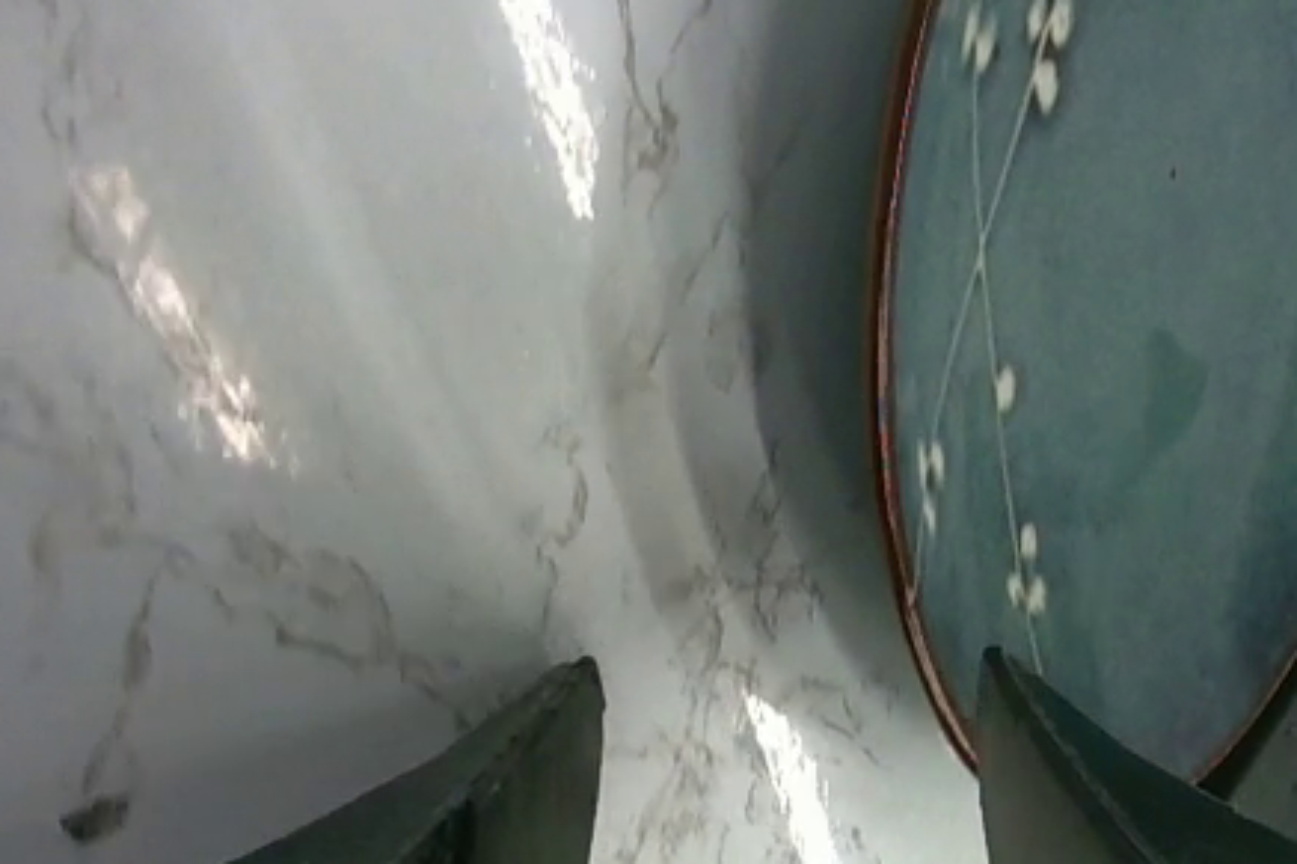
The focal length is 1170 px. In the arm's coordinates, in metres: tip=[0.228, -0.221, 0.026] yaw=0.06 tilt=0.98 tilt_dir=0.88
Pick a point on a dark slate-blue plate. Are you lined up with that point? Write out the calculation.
Dark slate-blue plate: at (1158, 152)
Where the gripper would land, going straight down: (670, 652)
Error right in the image ≈ 0.113 m
Error up in the image ≈ 0.075 m
Image right, in the arm's axes = (cos(yaw), sin(yaw)) = (cos(0.06), sin(0.06)) = (0.998, 0.060)
Image up, in the arm's axes = (-sin(yaw), cos(yaw)) = (-0.060, 0.998)
Move = error right · image right + error up · image up = 0.113 · (0.998, 0.060) + 0.075 · (-0.060, 0.998) = (0.108, 0.082) m
New position = tip + move = (0.228, -0.221) + (0.108, 0.082) = (0.336, -0.139) m
Length of the move = √(0.108² + 0.082²) = 0.136 m
Lined up (within 0.02 m)? 0.136 ≥ 0.02, so no
